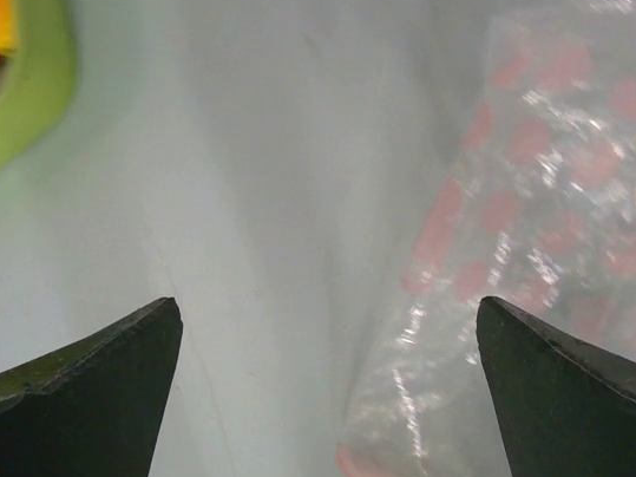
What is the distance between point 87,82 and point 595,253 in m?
0.46

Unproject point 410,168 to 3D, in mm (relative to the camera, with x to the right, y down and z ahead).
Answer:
(63, -48, 347)

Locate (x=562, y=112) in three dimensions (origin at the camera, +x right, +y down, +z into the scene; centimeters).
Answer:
(15.0, -7.7, 30.9)

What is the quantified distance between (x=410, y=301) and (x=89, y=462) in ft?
0.87

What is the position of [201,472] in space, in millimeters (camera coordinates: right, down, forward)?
(-92, 184, 396)

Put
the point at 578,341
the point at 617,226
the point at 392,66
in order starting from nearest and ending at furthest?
the point at 578,341, the point at 617,226, the point at 392,66

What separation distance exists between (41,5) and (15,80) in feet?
0.26

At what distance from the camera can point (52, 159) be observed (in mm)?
499

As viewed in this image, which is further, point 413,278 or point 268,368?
point 268,368

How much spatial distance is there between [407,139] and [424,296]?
108 millimetres

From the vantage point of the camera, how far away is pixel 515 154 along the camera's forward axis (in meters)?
0.32

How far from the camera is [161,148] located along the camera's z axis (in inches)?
17.41

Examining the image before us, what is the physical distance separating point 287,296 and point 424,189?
0.415ft

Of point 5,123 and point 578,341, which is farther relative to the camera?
point 5,123

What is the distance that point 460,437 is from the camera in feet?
1.04

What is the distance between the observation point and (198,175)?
0.42m

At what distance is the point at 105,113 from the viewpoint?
0.47 m

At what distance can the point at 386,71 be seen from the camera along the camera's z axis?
14.20 inches

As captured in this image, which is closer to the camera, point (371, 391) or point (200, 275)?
point (371, 391)

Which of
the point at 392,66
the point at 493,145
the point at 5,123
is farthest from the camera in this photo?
the point at 5,123

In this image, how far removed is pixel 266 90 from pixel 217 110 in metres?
0.05

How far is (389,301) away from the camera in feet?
1.13

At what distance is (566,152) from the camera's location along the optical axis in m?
0.31
